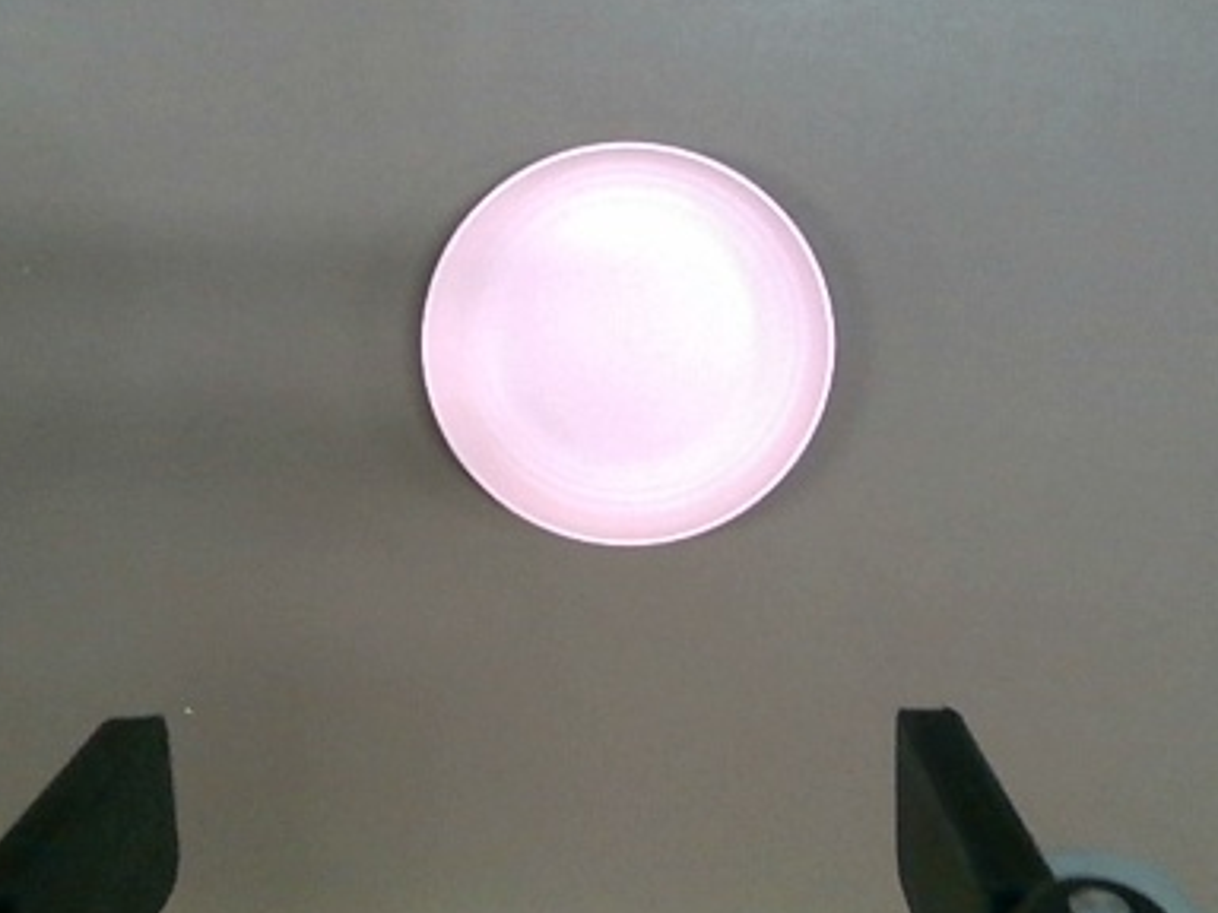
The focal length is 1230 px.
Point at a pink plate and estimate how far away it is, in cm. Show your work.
Position in the image: (626, 343)
Edge pixels: (420, 345), (835, 345)
Size in pixels = 835 - 420 = 415 px
Actual size ≈ 19.8 cm
Depth = focal length · actual size / size in pixels = 1230 · 19.8 / 415 = 58.7 cm
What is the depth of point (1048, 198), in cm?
59.1
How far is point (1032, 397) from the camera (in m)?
0.607
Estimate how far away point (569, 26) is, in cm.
58.1
